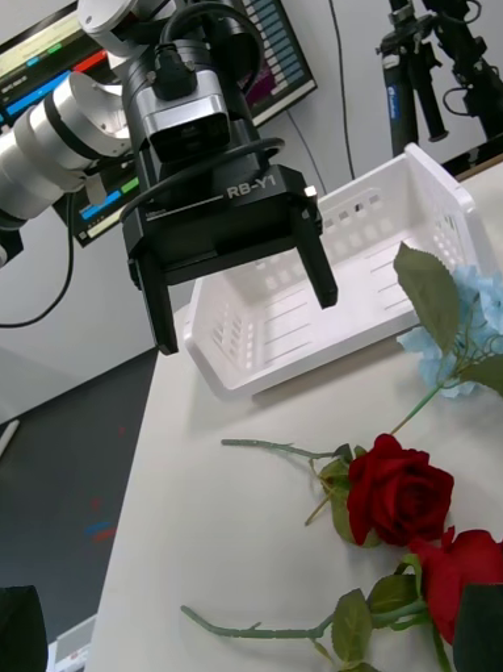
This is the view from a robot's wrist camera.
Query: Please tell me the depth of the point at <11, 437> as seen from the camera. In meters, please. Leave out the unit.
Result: 3.02
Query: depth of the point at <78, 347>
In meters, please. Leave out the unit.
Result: 2.83
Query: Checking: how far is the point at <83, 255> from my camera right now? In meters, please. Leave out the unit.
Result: 2.50
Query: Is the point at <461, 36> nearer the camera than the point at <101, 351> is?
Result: Yes.
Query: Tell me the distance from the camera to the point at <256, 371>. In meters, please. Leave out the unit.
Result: 0.71
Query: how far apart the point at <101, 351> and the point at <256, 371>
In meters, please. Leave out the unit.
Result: 2.30
